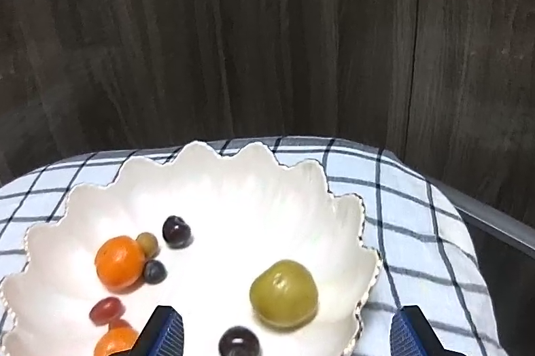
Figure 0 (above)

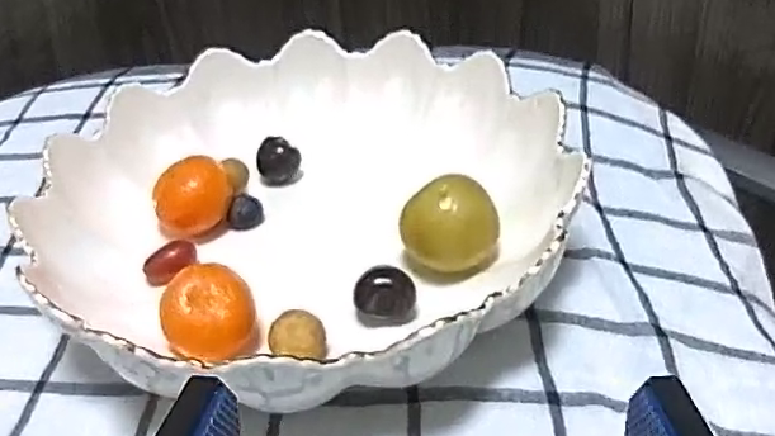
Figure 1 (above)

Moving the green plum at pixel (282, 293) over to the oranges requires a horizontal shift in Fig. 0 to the left.
